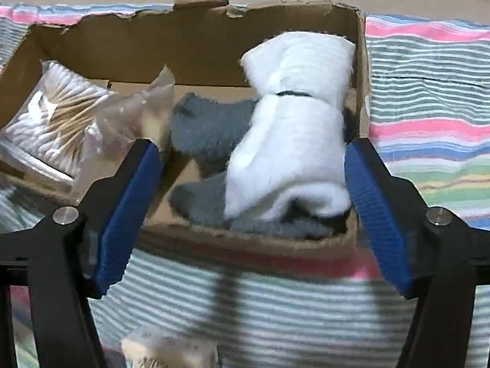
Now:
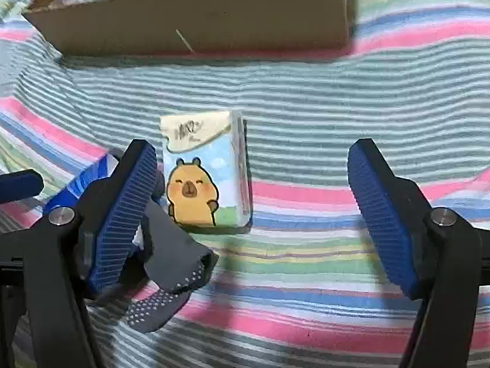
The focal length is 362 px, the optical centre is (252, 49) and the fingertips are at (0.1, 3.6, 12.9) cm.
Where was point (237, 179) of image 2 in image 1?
out of view
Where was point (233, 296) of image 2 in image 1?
out of view
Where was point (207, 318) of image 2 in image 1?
out of view
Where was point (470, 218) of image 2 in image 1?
out of view
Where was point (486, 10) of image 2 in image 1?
out of view
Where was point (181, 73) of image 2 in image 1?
[143, 265]
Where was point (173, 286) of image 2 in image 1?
out of view
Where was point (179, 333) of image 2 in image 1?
out of view
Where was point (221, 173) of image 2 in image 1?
out of view
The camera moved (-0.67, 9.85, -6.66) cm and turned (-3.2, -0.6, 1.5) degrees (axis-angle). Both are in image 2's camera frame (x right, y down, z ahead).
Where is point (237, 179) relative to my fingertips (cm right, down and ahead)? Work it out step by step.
In image 1: out of view, so can't triangulate
Depth ≈ 18.0 cm
Right of the camera ≈ -0.8 cm
Down from the camera ≈ 6.7 cm
From the fingertips = (right, down, depth) - fingertips = (-0.8, 6.7, 18.0) - (0.1, 3.6, 12.9) = (-0.9, 3.1, 5.1) cm
Between the fingers? no
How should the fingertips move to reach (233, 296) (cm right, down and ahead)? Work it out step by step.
In image 1: out of view, so can't triangulate
Depth ≈ 14.2 cm
Right of the camera ≈ -0.9 cm
Down from the camera ≈ 11.6 cm
From the fingertips = (right, down, depth) - fingertips = (-0.9, 11.6, 14.2) - (0.1, 3.6, 12.9) = (-1.0, 8.0, 1.3) cm
Between the fingers? no
